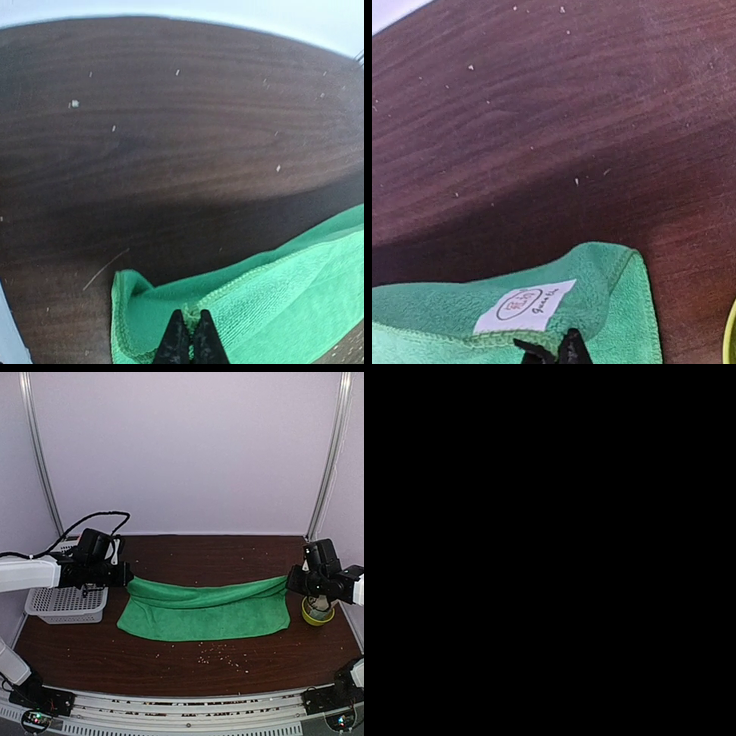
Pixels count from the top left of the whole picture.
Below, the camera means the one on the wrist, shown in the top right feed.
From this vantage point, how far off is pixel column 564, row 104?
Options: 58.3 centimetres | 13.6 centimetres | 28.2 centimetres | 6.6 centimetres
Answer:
28.2 centimetres
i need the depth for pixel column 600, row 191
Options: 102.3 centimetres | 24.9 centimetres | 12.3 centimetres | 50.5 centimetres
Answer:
24.9 centimetres
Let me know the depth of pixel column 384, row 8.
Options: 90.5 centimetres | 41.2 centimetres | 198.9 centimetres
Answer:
41.2 centimetres
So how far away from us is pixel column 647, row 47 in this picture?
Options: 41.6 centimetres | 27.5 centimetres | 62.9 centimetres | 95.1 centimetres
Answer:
27.5 centimetres
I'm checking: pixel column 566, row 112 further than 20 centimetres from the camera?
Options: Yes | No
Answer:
Yes
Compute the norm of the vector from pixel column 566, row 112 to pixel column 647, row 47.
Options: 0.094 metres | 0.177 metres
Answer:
0.094 metres
